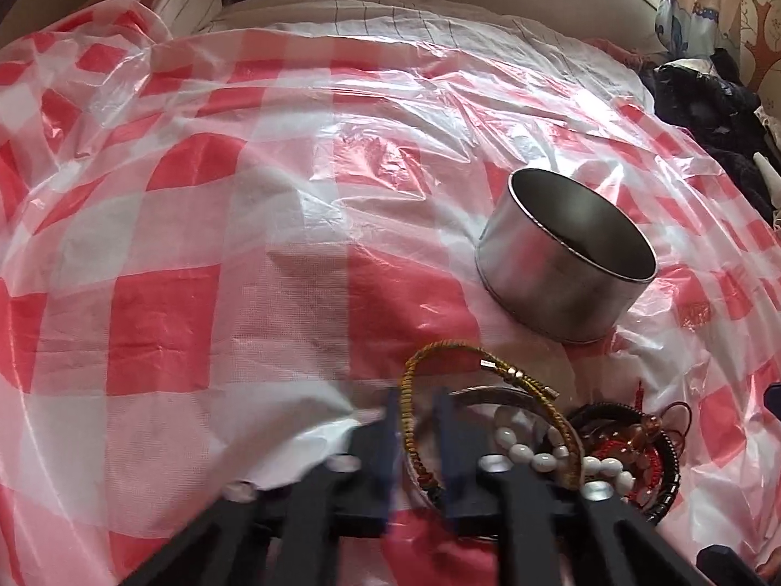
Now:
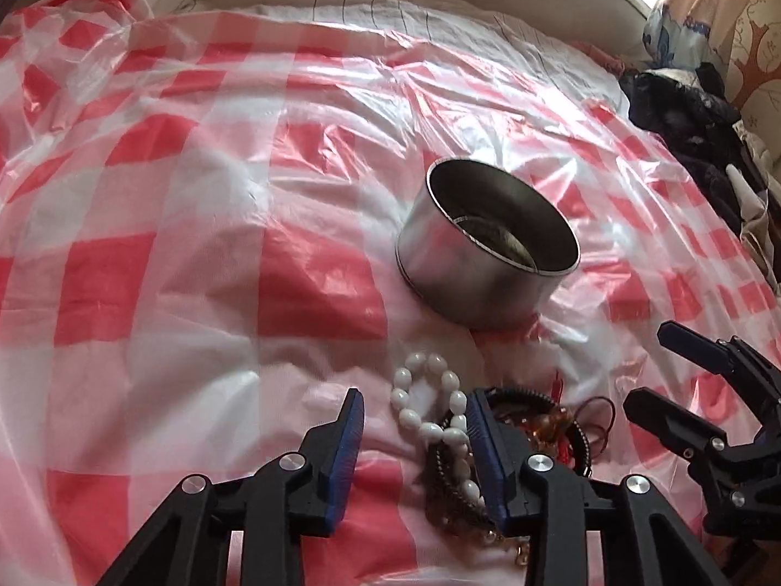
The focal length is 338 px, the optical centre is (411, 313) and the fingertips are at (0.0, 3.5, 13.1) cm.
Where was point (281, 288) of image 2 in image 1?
[374, 320]
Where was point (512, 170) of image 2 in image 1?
[571, 177]
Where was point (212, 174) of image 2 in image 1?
[277, 196]
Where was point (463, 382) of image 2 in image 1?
[558, 401]
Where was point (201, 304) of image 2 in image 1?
[286, 346]
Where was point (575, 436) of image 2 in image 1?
[662, 443]
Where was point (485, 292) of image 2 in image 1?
[578, 304]
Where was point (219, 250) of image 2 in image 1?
[300, 283]
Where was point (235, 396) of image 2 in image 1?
[335, 442]
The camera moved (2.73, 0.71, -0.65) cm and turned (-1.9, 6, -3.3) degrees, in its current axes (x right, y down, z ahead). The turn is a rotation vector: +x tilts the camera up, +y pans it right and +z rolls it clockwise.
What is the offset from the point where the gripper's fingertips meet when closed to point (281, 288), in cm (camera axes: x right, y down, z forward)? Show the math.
Same point in image 1: (374, 320)
Lens distortion: too large to triangulate
Depth by eye ≈ 13.2 cm
Right of the camera ≈ -5.4 cm
Down from the camera ≈ -1.0 cm
Offset = (right, down, depth) − fingertips = (-5.4, -1.0, 13.2) − (0.0, 3.5, 13.1) = (-5.4, -4.5, 0.1) cm
If I closed now, would that point be between the fingertips? no
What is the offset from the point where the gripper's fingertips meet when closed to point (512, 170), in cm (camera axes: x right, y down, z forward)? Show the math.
Same point in image 1: (571, 177)
Lens distortion: too large to triangulate
Depth by eye ≈ 27.2 cm
Right of the camera ≈ 8.9 cm
Down from the camera ≈ -12.8 cm
Offset = (right, down, depth) − fingertips = (8.9, -12.8, 27.2) − (0.0, 3.5, 13.1) = (8.9, -16.3, 14.1) cm
If I closed now, would that point be between the fingertips? no
